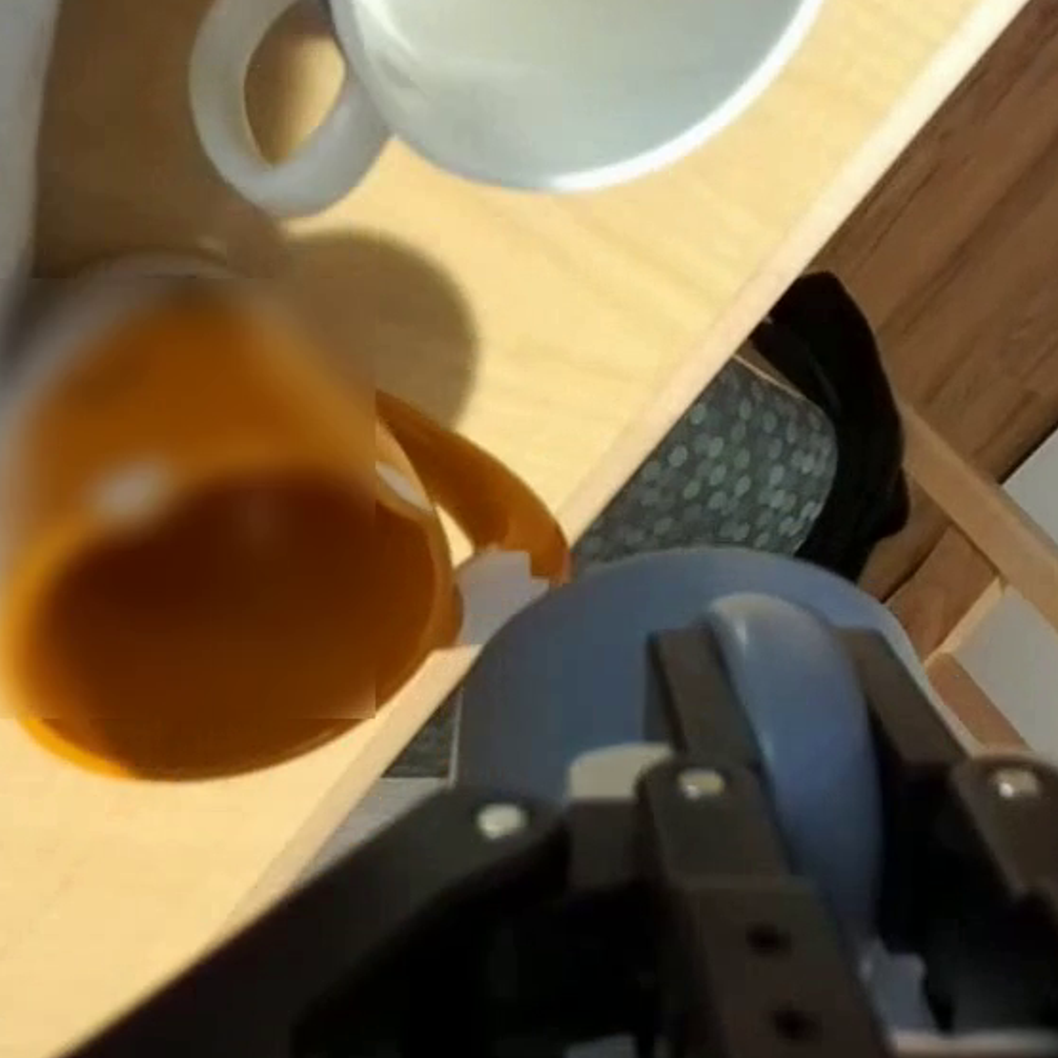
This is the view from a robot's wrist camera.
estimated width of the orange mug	0.094 m
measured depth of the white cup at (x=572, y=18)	0.244 m
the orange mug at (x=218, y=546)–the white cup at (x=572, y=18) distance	0.138 m
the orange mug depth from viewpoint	0.315 m
